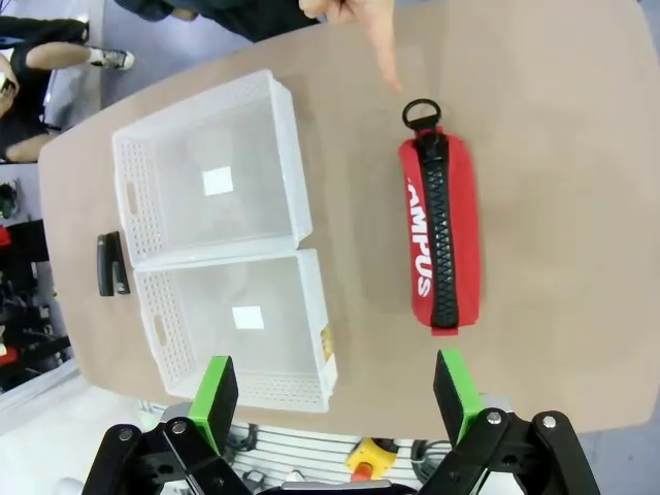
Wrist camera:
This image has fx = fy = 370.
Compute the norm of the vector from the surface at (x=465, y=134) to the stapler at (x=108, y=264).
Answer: ~0.609m.
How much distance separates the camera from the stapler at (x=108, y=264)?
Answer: ~0.592m.
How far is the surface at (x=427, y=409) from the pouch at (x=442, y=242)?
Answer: ~0.274m.
